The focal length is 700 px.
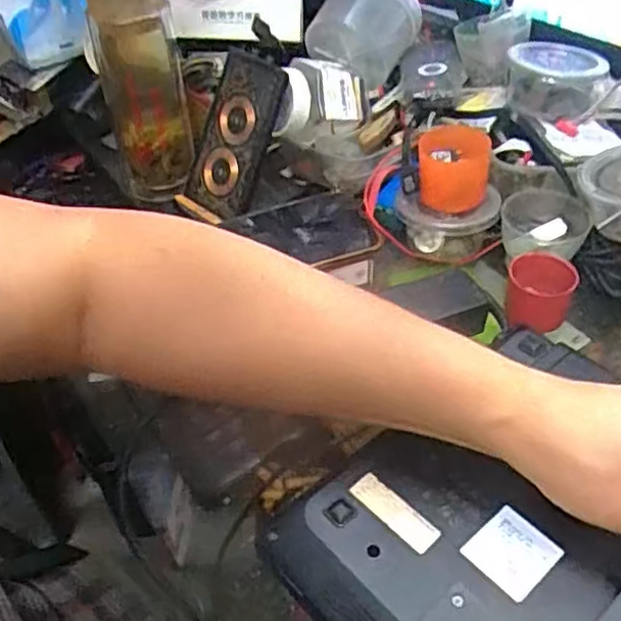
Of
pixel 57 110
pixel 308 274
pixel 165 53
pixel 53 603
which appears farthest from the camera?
pixel 57 110

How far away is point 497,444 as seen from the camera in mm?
333

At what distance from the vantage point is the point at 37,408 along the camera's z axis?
40.29 inches

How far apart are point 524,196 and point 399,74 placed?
17.6cm

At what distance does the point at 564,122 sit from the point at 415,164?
0.13m

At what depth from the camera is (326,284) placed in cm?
36.9

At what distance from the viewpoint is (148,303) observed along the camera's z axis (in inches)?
13.72

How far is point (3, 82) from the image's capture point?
0.70m

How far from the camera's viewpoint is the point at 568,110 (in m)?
0.57

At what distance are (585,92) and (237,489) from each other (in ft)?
1.36

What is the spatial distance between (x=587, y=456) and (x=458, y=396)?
2.43 inches

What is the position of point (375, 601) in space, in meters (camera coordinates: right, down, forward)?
(0.030, 0.136, 0.327)

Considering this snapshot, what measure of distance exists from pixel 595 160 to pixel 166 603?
47.5 cm

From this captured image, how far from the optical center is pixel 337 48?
62.2cm

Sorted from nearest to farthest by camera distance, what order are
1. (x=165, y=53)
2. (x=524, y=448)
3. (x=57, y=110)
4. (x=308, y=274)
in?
(x=524, y=448), (x=308, y=274), (x=165, y=53), (x=57, y=110)

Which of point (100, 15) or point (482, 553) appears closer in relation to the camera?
point (482, 553)

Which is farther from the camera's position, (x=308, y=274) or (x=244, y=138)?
(x=244, y=138)

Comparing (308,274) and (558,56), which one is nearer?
(308,274)

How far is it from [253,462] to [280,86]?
11.54 inches

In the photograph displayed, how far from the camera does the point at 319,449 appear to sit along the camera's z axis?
52.3cm

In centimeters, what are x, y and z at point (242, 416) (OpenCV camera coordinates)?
(-5.6, 8.7, 57.5)

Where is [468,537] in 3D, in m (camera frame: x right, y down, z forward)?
(0.079, 0.114, 0.350)

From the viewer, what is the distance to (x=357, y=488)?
1.211ft
